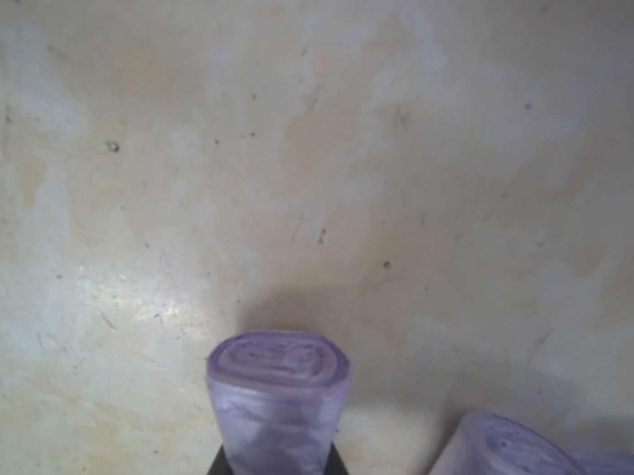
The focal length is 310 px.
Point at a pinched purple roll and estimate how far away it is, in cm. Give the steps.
Location: (274, 459)
Edge pixels: (218, 425), (336, 425)
Size in pixels = 336 - 218 = 118 px
Actual size ≈ 2.8 cm
Distance = focal length · actual size / size in pixels = 310 · 2.8 / 118 = 7.4 cm
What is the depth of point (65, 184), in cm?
8.5
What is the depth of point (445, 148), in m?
0.077
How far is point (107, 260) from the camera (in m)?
0.091
